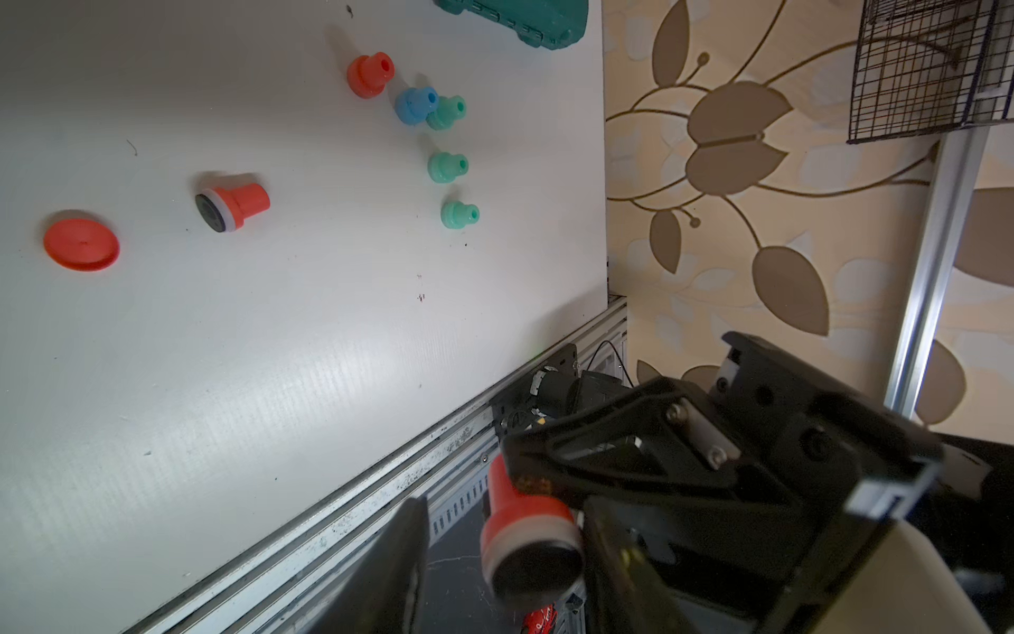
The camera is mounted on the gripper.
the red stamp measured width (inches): 1.6
